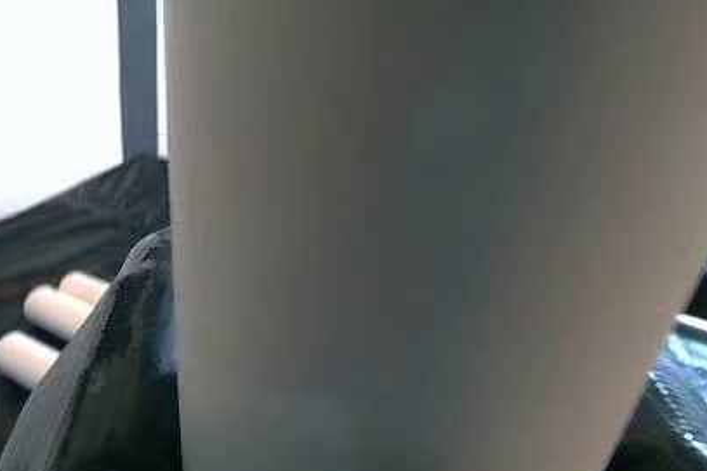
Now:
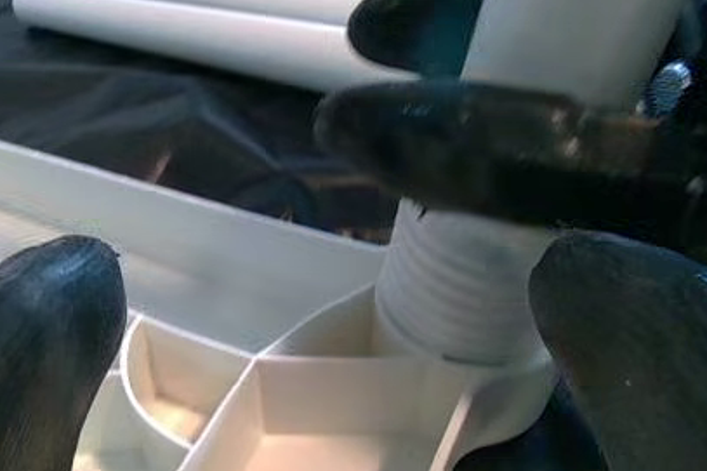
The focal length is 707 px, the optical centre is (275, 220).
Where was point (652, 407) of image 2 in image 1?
on the gripper
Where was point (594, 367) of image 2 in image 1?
on the gripper
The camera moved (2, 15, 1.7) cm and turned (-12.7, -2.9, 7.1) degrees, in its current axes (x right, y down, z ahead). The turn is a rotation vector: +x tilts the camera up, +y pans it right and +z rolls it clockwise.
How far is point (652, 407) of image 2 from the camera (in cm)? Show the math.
In image 1: it moves with the camera, so can't triangulate
Depth ≈ 7.3 cm
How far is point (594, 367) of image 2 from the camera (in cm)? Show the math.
In image 1: it moves with the camera, so can't triangulate
Depth ≈ 8.5 cm
